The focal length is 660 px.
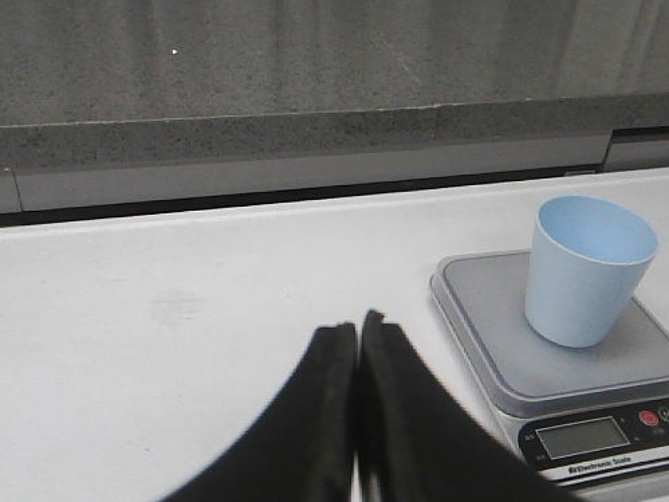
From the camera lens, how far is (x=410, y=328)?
506 millimetres

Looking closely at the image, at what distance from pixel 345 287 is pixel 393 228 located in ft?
0.325

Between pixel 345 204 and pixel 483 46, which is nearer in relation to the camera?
pixel 345 204

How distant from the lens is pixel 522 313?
472 millimetres

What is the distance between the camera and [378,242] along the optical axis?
0.592 meters

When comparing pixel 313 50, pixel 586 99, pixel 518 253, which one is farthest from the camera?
pixel 313 50

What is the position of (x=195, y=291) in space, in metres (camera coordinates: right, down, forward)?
(-0.110, 0.032, 0.526)

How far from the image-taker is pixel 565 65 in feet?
2.343

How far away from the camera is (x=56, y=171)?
0.570 metres

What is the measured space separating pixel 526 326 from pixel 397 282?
4.85 inches

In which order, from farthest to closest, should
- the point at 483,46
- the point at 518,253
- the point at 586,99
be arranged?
the point at 483,46, the point at 586,99, the point at 518,253

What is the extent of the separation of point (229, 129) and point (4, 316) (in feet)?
0.740

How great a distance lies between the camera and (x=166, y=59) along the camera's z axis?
25.91 inches

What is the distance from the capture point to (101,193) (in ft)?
1.940

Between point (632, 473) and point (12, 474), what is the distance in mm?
360

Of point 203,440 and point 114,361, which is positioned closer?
point 203,440

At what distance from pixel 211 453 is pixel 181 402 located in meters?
0.045

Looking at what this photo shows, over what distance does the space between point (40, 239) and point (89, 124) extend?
109mm

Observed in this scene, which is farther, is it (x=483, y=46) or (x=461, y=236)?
(x=483, y=46)

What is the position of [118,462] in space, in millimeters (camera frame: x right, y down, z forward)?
(-127, 124, 402)

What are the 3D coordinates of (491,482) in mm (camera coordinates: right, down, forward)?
(16, 24, 69)

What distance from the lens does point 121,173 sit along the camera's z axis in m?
0.584

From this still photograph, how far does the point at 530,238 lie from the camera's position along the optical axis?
610mm
